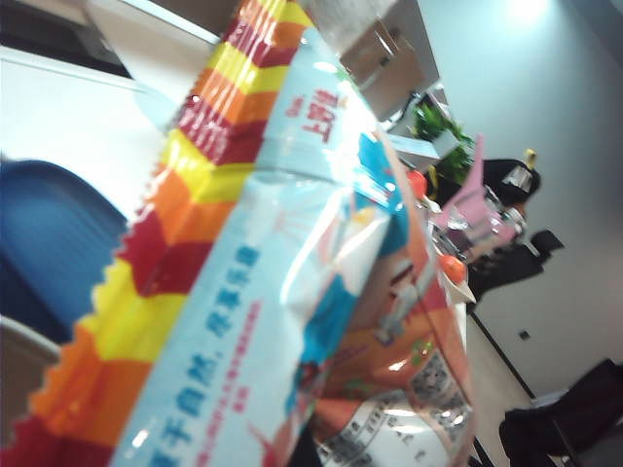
Input: Is pixel x=530, y=425 further away from the camera than pixel x=561, y=207?
(A) Yes (B) No
Output: B
Input: Which one is more in the foreground, pixel x=548, y=336 or pixel x=440, y=17?
(A) pixel x=548, y=336 (B) pixel x=440, y=17
Output: B
Input: Pixel x=573, y=145 is how far from the camera?
(A) 3.4m (B) 7.4m
Output: A
Input: What distance is pixel x=400, y=396 from the camera at in meters? A rough figure will do.
Output: 0.1m
Input: Estimate depth: pixel x=603, y=304.
(A) 3.7m (B) 1.4m (C) 2.3m
Output: A
